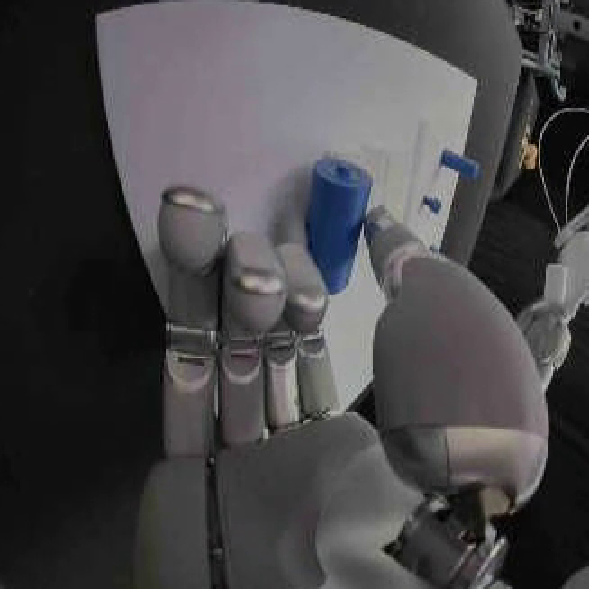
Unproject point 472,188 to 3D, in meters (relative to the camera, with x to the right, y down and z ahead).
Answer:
(0.345, -0.167, 0.370)

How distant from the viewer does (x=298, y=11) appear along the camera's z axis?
0.09 metres

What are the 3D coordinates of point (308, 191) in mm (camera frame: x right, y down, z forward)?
(8, -50, 143)

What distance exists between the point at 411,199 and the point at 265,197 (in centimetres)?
16.2

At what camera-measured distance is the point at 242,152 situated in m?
0.11

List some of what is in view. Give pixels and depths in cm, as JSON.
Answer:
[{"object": "cylinder", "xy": [339, 222], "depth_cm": 12.3}]

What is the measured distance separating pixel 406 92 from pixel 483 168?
0.39m

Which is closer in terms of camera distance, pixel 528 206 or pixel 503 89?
pixel 503 89

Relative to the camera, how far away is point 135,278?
106 mm

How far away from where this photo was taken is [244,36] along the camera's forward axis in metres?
0.08

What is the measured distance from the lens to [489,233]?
64.02 inches

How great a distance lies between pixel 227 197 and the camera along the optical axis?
11.5 cm

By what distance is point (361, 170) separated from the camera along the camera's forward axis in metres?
0.13

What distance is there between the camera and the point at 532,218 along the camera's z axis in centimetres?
179.1

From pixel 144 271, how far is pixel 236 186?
56 millimetres

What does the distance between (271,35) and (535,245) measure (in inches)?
102.07

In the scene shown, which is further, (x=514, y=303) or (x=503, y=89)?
(x=514, y=303)

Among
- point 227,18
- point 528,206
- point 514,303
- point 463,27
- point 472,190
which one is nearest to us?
point 227,18
